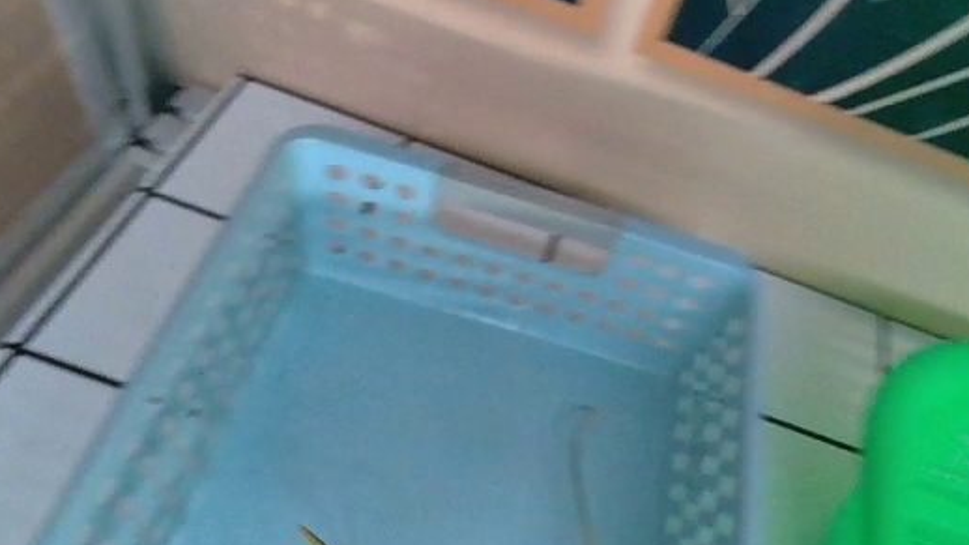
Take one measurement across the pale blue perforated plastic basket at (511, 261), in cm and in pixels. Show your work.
Actual span ≈ 21.7 cm
Edges: (86, 455), (755, 473)
Span in the image = sqrt((755 - 86)^2 + (473 - 455)^2) = 669 px
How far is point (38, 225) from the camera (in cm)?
37.0
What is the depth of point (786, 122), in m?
0.357
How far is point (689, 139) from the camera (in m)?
0.379
